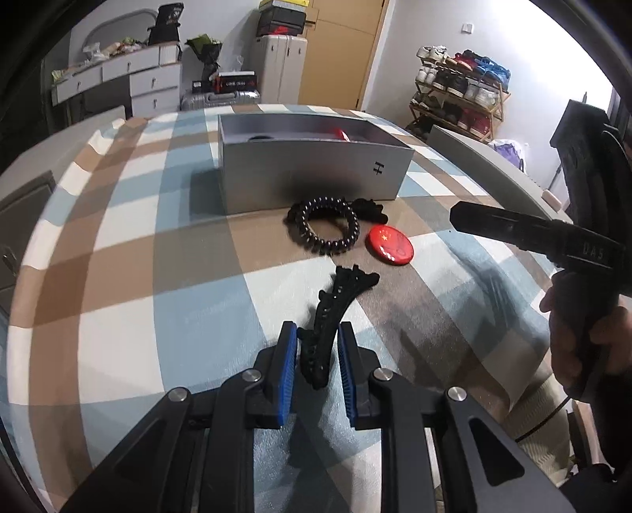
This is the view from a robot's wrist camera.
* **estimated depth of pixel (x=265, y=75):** 118.5 cm
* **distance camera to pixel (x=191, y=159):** 25.3 cm
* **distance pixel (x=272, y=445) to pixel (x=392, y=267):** 14.8 cm
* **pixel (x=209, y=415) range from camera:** 6.1 cm
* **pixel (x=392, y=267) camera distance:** 18.4 cm
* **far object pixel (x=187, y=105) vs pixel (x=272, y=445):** pixel (x=187, y=105)
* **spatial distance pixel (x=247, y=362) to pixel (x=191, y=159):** 26.0 cm
